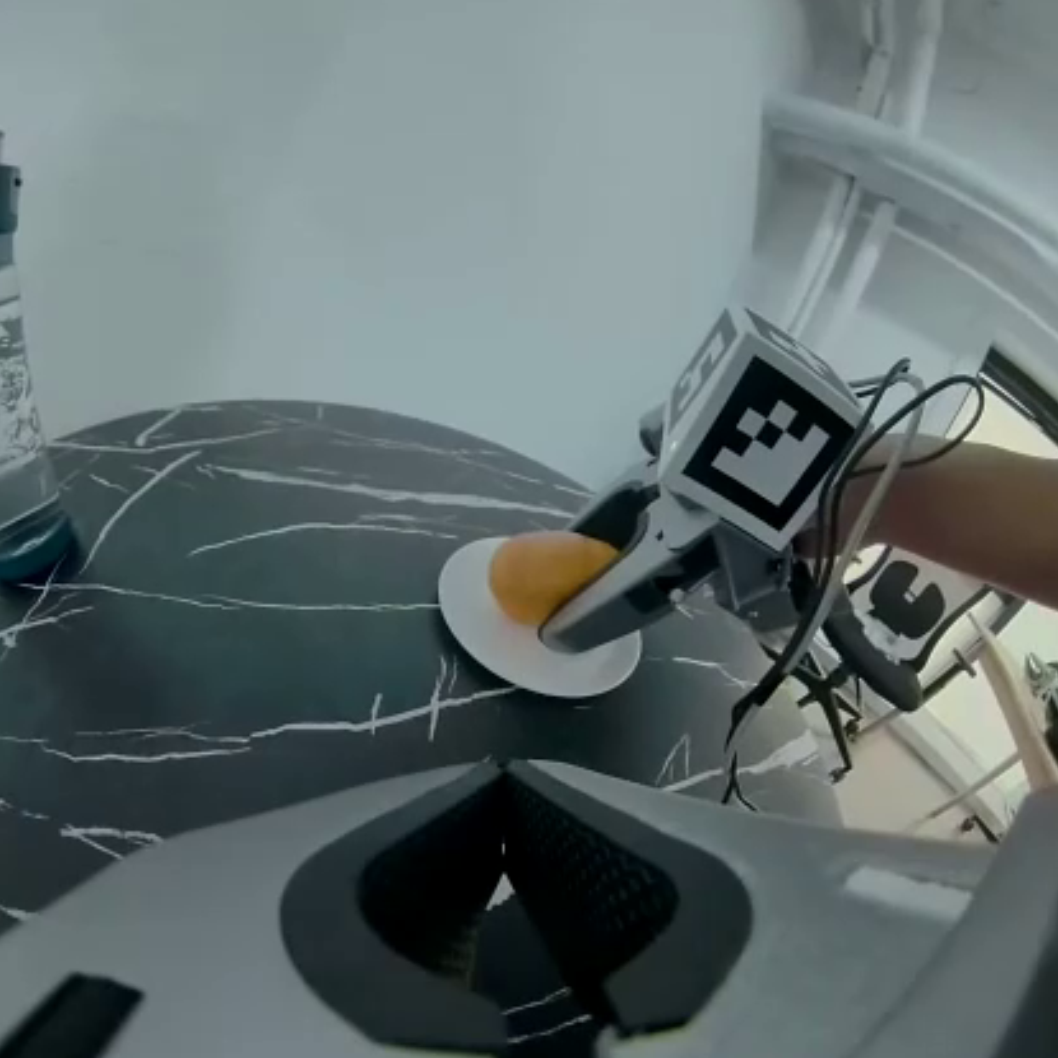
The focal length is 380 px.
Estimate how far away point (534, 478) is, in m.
0.481
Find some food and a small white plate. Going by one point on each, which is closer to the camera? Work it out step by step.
Food: at (539, 569), depth: about 22.1 cm
Small white plate: at (511, 646), depth: about 24.8 cm
Comparison: 22.1 < 24.8
Closer to the camera: food
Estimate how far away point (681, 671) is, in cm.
28.1
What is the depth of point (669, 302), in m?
1.145
